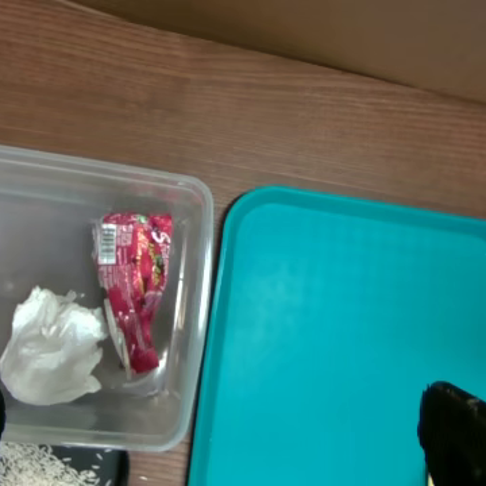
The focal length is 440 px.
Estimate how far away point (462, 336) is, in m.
0.43
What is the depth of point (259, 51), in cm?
44.2
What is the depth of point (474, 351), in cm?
42.9
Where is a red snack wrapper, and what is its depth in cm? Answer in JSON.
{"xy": [132, 235], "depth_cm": 37.2}
